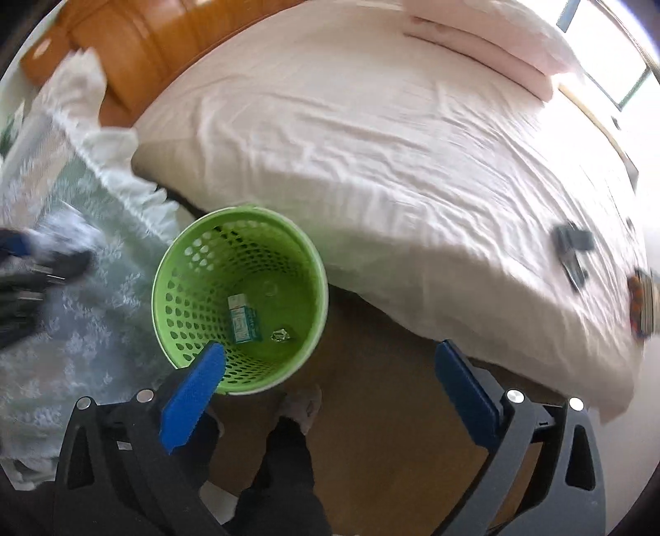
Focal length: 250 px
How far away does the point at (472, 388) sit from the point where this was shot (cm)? 7.4 centimeters
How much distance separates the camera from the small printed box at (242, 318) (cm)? 51.4 centimeters
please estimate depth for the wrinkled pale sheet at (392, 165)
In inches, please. 16.0 inches
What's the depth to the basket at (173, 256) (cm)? 34.5 centimeters
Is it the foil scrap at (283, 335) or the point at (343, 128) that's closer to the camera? the point at (343, 128)
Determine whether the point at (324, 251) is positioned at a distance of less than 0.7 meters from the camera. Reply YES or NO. YES
